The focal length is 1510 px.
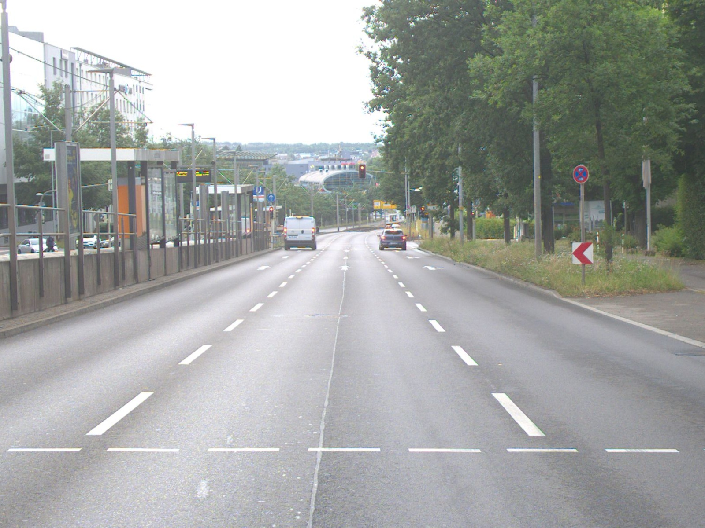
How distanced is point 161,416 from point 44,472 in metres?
2.86

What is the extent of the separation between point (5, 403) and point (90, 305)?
1496 centimetres

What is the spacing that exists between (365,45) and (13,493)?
39716 millimetres

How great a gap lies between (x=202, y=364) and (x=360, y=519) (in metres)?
9.44

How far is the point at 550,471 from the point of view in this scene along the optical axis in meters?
9.82

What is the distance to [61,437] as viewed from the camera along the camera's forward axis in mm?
11386

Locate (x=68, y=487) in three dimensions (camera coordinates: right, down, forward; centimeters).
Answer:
(-172, 135, 917)

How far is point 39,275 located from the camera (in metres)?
25.8

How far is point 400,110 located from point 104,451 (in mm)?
68563

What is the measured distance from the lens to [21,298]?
24513mm

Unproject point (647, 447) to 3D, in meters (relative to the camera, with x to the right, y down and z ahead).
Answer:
(2.14, 1.32, 10.95)

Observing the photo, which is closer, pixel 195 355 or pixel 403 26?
pixel 195 355

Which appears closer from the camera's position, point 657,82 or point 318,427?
point 318,427

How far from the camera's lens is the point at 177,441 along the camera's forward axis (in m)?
11.2

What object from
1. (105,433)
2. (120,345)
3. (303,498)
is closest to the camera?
(303,498)

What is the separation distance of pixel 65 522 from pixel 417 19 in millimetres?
36602

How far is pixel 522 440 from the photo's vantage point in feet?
37.0

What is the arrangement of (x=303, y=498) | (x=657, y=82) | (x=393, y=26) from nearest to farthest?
(x=303, y=498)
(x=657, y=82)
(x=393, y=26)

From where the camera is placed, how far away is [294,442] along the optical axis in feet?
36.6

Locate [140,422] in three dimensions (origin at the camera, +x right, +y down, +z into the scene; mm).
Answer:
(-1727, 1280, 12306)

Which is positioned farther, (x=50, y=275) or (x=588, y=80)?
(x=588, y=80)

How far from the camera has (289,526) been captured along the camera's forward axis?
25.9 ft

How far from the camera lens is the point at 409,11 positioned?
43878mm
